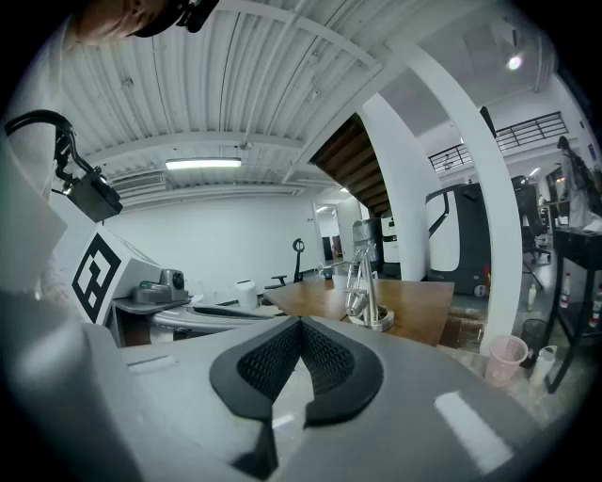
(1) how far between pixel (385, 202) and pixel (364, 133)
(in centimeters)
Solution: 173.8
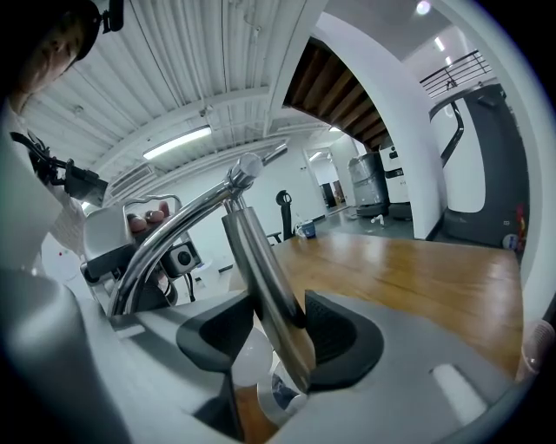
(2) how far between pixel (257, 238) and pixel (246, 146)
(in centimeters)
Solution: 315.1
